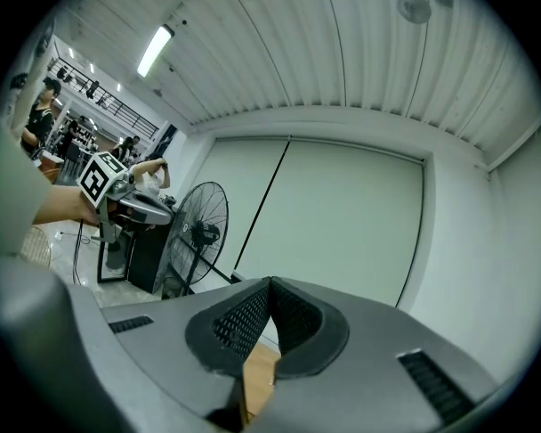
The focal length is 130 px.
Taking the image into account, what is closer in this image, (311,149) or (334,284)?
(334,284)

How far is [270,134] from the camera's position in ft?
6.197

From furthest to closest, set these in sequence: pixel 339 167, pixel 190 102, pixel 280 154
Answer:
1. pixel 190 102
2. pixel 280 154
3. pixel 339 167

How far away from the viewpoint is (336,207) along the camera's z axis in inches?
50.81

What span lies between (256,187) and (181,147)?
277.8 cm

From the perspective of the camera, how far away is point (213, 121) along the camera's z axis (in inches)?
92.57

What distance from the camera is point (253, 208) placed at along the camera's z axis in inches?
66.25

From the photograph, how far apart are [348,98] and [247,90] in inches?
53.24

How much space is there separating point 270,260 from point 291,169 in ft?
3.651

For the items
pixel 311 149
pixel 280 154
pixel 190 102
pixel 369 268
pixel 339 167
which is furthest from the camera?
pixel 190 102

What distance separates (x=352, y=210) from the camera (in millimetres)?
1216

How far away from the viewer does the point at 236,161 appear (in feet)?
6.780

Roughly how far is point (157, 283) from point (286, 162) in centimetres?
218.2

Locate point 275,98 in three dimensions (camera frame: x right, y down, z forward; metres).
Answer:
(0.059, -1.624, 1.491)

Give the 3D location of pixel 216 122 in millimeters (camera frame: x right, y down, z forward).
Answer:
(-1105, -1901, 2298)

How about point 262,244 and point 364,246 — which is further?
point 262,244

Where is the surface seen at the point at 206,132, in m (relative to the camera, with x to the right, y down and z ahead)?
(-1.393, -1.819, 2.485)

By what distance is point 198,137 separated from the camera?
8.462 ft

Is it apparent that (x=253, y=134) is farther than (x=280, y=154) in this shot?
Yes

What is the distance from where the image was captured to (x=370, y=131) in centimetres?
108.3

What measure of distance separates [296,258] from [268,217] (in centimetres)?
56.4

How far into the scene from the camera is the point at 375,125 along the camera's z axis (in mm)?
1050

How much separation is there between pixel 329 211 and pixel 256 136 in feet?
5.553
